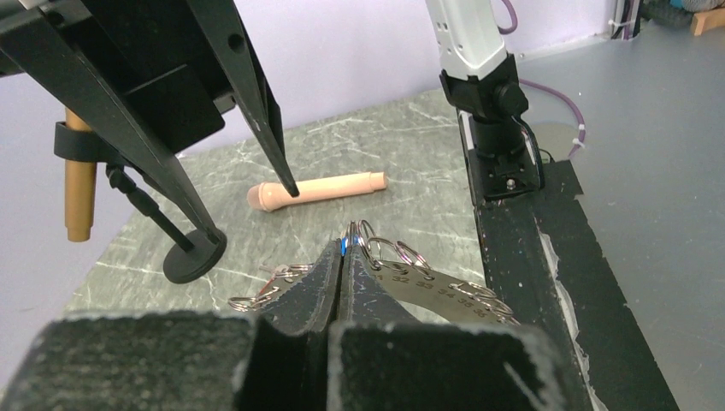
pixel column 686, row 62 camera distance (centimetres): 54.1
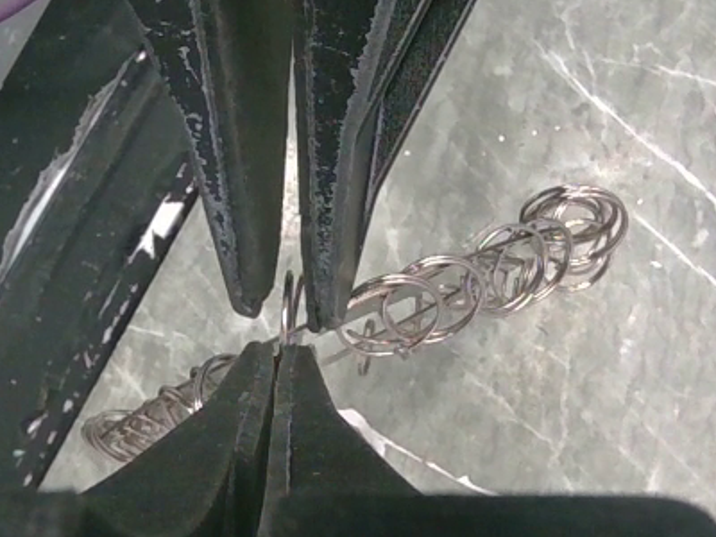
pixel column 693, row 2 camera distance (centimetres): 37.9
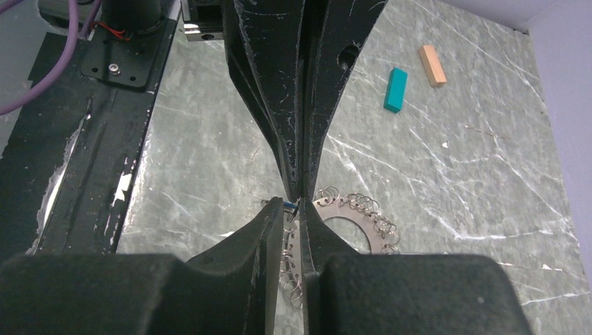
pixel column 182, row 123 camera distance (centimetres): 36.9
